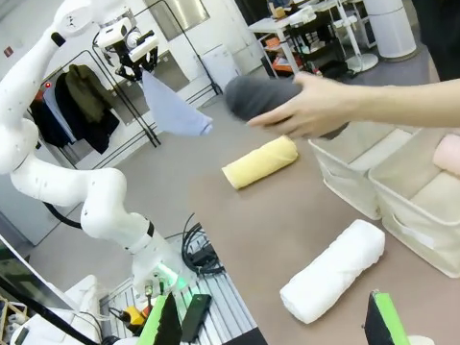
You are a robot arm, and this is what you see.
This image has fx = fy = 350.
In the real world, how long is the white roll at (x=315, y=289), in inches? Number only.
8.7
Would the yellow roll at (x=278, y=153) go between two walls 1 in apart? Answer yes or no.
No.
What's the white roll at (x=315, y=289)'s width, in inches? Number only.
3.1
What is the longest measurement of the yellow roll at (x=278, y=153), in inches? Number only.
8.3
